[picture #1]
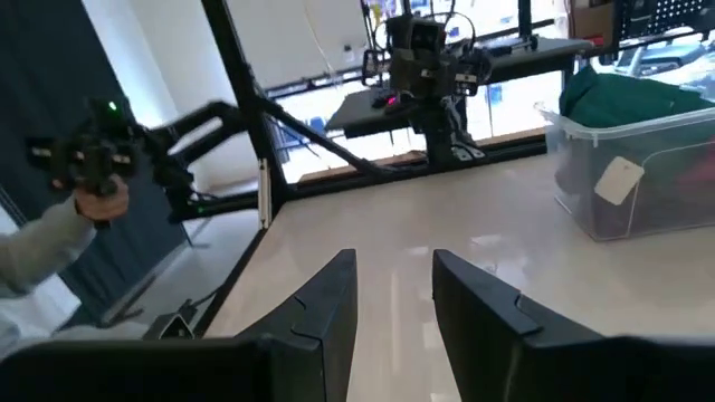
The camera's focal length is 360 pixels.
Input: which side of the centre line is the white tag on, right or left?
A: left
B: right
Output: B
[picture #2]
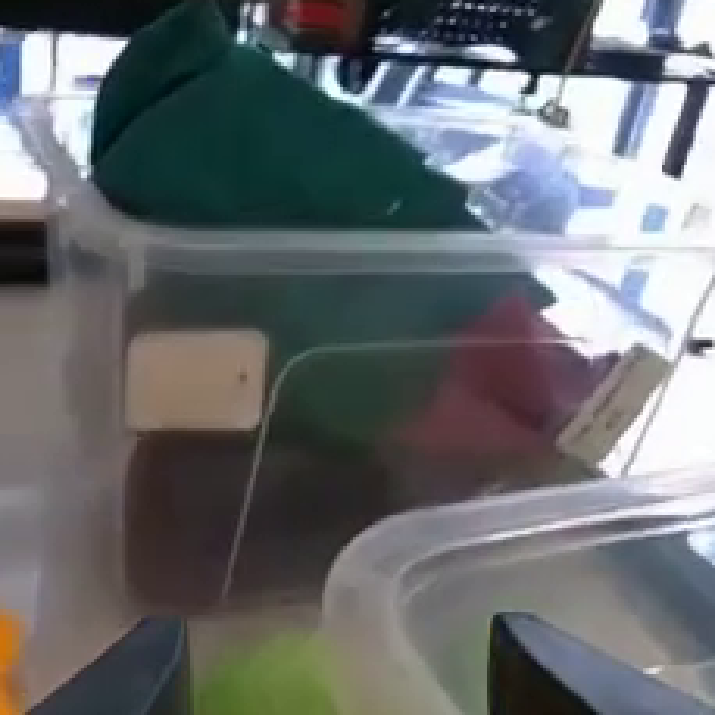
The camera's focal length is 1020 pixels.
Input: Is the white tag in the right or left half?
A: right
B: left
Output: B
